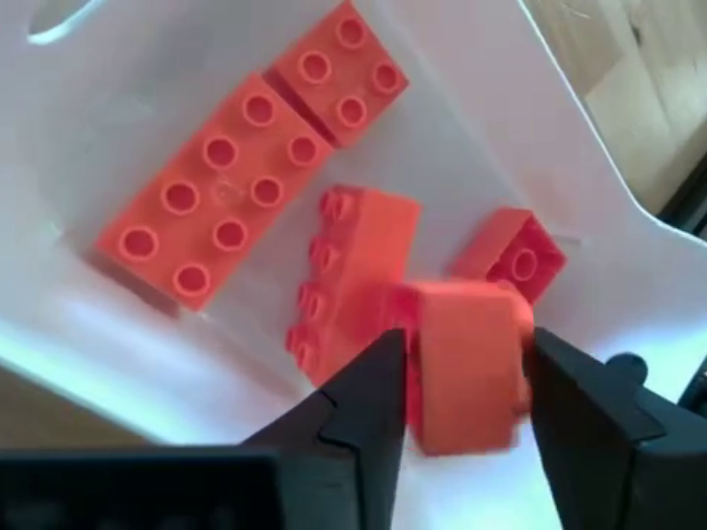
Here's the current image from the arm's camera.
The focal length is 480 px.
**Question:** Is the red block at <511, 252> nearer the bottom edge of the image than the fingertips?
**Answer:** no

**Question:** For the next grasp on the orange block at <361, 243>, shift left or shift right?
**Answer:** left

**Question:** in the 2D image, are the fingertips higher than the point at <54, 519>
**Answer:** yes

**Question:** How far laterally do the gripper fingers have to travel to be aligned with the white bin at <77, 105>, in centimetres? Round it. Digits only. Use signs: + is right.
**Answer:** -11

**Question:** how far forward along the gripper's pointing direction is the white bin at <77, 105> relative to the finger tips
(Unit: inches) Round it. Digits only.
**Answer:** 2

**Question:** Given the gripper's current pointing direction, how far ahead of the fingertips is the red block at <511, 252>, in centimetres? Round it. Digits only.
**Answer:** 9

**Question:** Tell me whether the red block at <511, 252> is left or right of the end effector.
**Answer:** right

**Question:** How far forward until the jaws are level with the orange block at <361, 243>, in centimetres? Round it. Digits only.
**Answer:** 4

